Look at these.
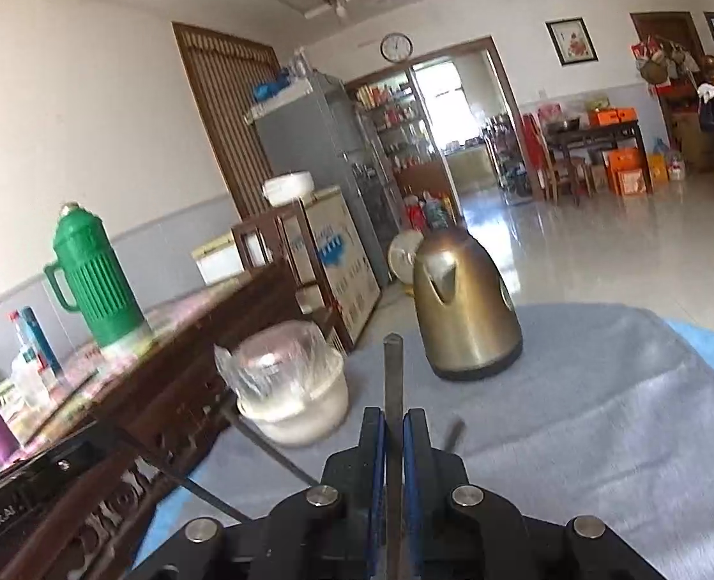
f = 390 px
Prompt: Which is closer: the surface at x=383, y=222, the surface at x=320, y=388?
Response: The surface at x=320, y=388.

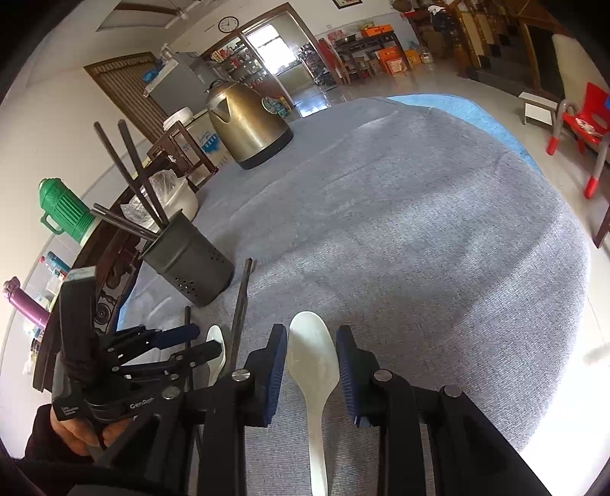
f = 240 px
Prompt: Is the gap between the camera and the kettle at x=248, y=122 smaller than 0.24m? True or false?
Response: False.

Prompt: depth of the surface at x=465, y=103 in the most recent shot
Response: 0.22m.

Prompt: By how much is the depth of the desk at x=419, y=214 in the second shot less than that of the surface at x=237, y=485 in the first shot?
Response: 0.32m.

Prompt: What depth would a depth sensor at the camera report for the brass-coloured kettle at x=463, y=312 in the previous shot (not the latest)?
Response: 0.52m.

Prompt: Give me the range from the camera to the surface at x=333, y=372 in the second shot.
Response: 0.15m.

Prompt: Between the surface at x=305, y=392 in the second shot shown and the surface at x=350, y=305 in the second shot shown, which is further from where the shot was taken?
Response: The surface at x=350, y=305 in the second shot shown.

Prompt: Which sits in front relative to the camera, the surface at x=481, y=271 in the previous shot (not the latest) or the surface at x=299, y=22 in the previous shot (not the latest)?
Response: The surface at x=481, y=271 in the previous shot (not the latest).

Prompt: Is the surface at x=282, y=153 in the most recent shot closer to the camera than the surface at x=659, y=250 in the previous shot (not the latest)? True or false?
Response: True.

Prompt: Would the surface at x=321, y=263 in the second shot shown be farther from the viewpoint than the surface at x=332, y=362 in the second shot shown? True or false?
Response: True.

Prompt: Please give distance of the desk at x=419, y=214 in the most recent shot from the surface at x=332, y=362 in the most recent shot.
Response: 0.15m.

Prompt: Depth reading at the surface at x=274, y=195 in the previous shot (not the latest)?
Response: 2.38m.

